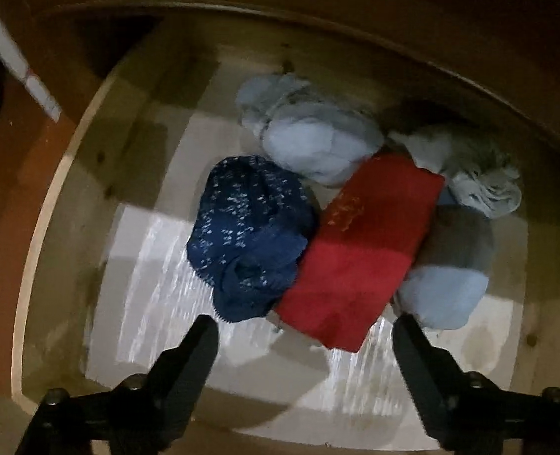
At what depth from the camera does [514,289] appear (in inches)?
7.99

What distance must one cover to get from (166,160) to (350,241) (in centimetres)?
14.2

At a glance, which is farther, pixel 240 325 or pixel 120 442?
pixel 240 325

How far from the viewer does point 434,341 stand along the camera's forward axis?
0.19m

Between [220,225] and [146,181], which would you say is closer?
[220,225]

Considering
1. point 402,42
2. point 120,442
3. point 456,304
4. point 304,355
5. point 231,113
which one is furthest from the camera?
point 231,113

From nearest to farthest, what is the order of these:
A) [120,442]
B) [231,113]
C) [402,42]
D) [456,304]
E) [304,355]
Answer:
[120,442] < [402,42] < [456,304] < [304,355] < [231,113]

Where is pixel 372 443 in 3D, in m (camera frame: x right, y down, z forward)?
(0.062, 0.153, 0.170)

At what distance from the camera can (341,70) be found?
0.21 meters

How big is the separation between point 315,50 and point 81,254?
21.2 cm

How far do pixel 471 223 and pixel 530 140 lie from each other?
0.363ft

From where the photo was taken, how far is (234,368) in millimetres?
181

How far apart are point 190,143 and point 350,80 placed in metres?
0.13

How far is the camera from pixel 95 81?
150 mm

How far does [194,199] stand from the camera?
0.673ft

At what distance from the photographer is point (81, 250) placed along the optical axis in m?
0.16

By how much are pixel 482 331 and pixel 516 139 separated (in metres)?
0.16

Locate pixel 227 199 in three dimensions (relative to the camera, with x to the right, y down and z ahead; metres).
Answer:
(-0.030, -0.016, 0.176)

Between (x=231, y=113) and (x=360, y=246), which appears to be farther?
(x=231, y=113)

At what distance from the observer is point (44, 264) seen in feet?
0.42

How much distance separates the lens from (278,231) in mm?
170

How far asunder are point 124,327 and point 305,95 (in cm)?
19.6

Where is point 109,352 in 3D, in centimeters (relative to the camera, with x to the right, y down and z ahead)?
(-12.0, 8.4, 17.5)
